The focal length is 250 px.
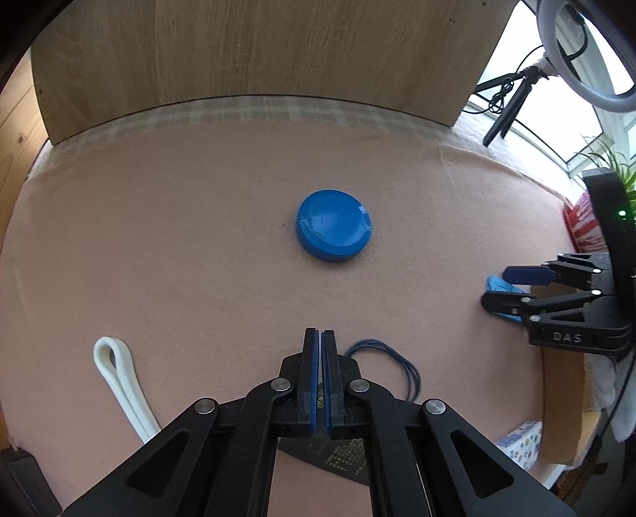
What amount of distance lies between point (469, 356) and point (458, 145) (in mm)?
271

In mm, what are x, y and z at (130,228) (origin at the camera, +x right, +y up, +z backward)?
(-132, 29, -134)

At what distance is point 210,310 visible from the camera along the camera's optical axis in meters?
0.132

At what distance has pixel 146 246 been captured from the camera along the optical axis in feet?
0.439

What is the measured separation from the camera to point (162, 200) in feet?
0.480

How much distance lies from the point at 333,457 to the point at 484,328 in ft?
0.519

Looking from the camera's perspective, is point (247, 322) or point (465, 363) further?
point (465, 363)

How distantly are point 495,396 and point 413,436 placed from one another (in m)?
0.167

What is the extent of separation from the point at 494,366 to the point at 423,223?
144 mm

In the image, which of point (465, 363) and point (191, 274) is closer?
point (191, 274)

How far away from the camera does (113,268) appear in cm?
12.3

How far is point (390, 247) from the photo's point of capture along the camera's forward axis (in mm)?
174

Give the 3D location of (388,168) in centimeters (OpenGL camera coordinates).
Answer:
(6.4, 9.3, -20.3)

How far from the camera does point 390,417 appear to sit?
0.060 m

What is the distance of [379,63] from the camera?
19.2 cm

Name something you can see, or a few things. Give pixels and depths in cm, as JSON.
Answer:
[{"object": "dark card", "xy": [342, 457], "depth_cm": 11.8}, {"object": "blue round tin", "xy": [334, 225], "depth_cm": 15.6}]

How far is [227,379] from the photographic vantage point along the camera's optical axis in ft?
0.401

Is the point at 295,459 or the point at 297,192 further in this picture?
the point at 297,192
